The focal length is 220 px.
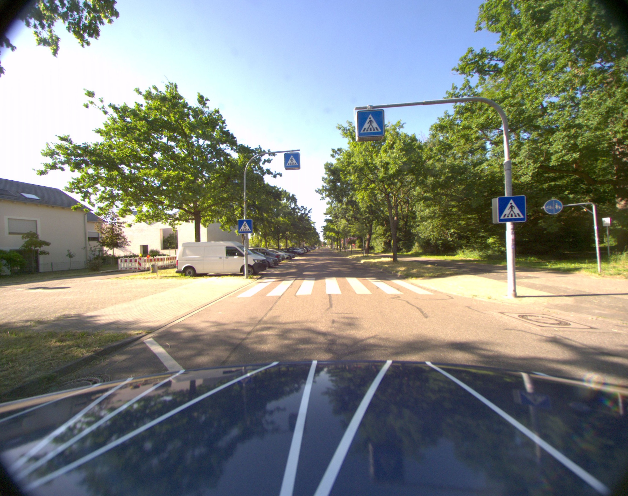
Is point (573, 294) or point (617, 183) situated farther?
point (617, 183)

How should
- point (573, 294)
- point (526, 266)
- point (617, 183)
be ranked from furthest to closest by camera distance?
point (617, 183), point (526, 266), point (573, 294)

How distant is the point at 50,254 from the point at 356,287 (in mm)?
29869

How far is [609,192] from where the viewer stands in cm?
1443

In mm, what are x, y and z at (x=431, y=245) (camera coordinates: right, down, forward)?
(13937, -548, 26489)

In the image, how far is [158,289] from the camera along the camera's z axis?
9.84 metres

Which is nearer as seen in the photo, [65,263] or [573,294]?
[573,294]

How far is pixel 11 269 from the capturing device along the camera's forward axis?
799 inches

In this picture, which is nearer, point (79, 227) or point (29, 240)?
point (29, 240)

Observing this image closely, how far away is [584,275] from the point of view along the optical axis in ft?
29.9

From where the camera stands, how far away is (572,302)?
608 centimetres

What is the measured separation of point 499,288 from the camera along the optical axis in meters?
8.06

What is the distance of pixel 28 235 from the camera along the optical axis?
19.9 m

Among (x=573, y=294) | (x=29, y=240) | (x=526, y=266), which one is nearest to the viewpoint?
(x=573, y=294)

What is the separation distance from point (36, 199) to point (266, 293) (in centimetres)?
3048

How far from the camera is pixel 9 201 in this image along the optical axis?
66.2 ft

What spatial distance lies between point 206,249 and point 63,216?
23.9 meters

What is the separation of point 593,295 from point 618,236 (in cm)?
1293

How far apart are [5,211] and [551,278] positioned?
130 ft

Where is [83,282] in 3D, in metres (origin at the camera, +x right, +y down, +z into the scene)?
(-13.05, 1.81, 12.40)

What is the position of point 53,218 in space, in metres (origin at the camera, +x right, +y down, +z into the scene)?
(-27.41, -3.30, 23.09)

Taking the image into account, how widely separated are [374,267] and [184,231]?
40480 millimetres

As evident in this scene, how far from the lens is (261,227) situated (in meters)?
32.4
